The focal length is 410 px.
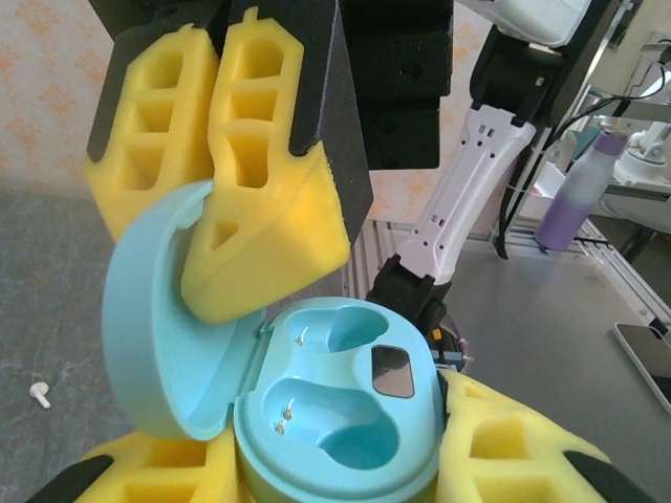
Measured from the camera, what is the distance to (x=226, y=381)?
0.08 metres

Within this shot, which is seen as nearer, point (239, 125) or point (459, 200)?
point (239, 125)

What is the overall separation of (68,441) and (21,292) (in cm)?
24.6

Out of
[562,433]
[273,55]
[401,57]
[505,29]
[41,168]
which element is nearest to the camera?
[562,433]

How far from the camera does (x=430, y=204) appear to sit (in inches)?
18.14

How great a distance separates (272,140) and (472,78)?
0.41 meters

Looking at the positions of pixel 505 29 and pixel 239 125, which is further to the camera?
pixel 505 29

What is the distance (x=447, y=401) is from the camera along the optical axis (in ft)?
0.25

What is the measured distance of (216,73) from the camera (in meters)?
0.10

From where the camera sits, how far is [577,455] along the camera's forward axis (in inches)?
2.39

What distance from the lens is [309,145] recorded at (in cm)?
7.6

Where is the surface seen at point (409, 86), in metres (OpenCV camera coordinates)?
(0.023, -0.048, 0.119)

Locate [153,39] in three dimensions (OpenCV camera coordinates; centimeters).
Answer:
(-4.1, -5.0, 9.6)

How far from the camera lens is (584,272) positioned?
815mm

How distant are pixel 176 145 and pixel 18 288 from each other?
619 millimetres

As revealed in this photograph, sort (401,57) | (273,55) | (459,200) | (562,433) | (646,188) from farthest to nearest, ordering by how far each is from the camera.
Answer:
1. (646,188)
2. (459,200)
3. (401,57)
4. (273,55)
5. (562,433)

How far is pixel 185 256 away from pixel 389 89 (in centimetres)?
7.9

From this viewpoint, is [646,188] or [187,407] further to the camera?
[646,188]

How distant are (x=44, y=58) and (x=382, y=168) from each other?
2.430 feet

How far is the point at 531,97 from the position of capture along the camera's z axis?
0.39 m

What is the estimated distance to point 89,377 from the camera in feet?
1.55

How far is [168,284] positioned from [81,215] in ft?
2.46

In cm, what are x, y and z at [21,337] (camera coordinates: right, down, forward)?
(-37.7, 10.4, 49.8)
